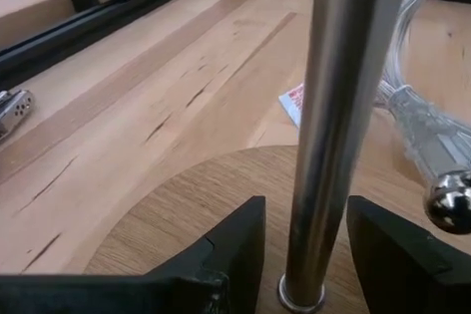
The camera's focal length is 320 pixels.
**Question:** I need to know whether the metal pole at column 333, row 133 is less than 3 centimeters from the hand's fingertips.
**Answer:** nope

